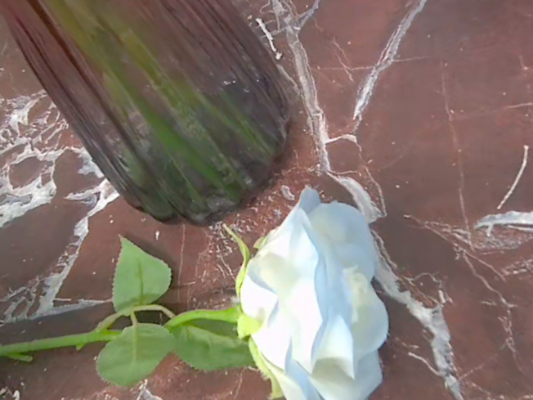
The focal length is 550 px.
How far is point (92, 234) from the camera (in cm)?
32.1
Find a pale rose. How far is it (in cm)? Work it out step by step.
Location: (313, 307)
Endpoints: (247, 316), (377, 296)
Apparent size = sqrt((377 - 247)^2 + (316 - 296)^2) = 132 px
Actual size ≈ 5.0 cm
Distance from the camera = focal length * actual size / apparent size = 550 * 5.0 / 132 = 20.8 cm
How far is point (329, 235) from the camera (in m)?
0.212
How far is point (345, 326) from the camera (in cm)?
20.0
